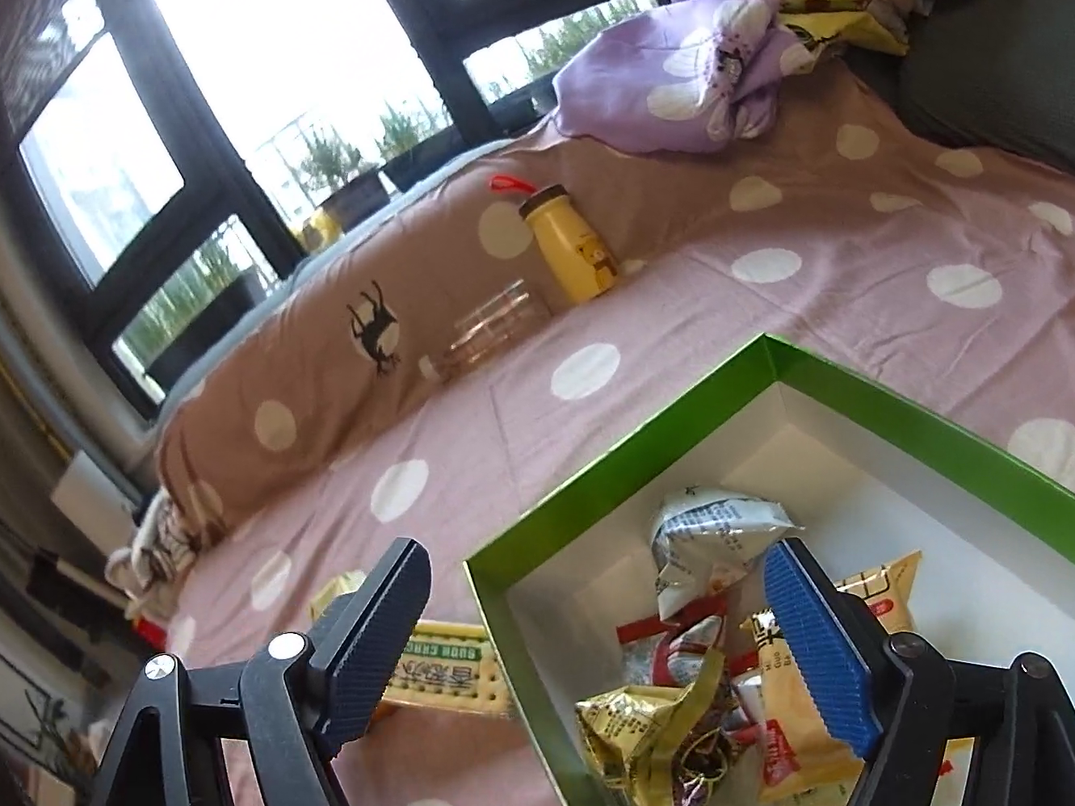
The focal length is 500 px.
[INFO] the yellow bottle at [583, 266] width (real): 0.062 m
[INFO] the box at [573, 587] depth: 0.272 m
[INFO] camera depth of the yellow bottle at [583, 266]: 0.534 m
